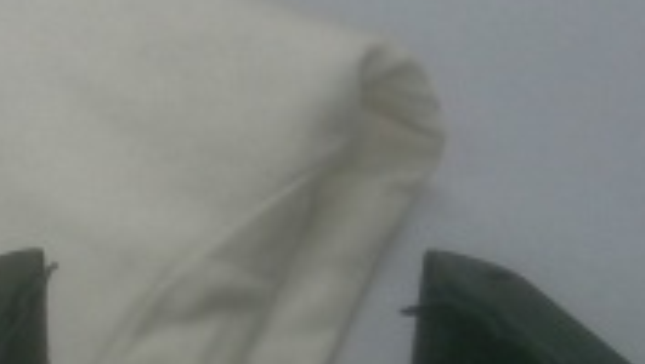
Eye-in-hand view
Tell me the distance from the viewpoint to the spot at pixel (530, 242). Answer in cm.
18.4 centimetres
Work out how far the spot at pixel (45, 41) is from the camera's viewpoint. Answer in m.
0.208 metres
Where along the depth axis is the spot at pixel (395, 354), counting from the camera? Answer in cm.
16.1 centimetres
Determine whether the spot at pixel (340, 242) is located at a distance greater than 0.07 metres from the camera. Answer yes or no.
Yes
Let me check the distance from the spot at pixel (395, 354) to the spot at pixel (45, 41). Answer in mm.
124 millimetres
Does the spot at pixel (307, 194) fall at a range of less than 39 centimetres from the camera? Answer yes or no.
Yes
